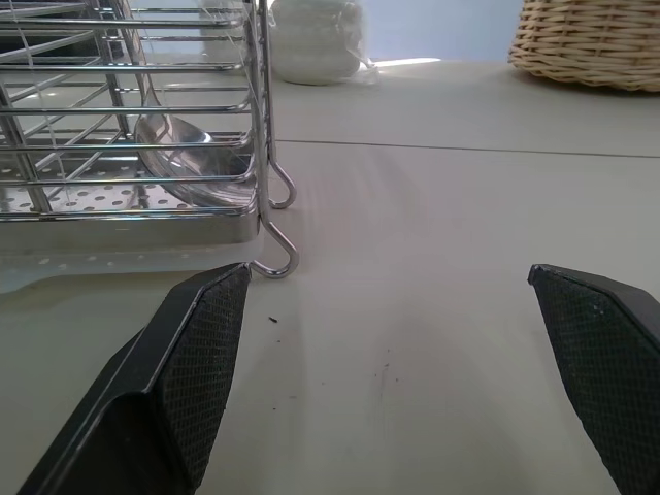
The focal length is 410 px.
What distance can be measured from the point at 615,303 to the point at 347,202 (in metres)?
0.139

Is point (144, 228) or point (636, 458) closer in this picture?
point (636, 458)

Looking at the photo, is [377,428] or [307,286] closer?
[377,428]

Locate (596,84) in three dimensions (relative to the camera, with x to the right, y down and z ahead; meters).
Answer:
(0.274, -0.165, 0.406)

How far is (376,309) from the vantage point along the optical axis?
0.135 meters

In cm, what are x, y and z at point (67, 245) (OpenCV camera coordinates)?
(-8.3, -0.1, 13.1)

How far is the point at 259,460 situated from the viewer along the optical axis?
92mm

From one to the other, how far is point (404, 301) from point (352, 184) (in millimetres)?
96

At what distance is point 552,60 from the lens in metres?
0.405

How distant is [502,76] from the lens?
0.506 meters

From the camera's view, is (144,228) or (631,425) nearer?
(631,425)

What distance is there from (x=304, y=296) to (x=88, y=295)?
74 mm

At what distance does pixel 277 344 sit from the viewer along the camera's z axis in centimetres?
12.2

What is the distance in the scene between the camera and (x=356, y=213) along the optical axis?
190mm

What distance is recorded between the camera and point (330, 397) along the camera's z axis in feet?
0.353

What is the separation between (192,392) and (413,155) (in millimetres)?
220

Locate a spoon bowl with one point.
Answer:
(191, 154)

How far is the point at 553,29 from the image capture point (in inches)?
15.56
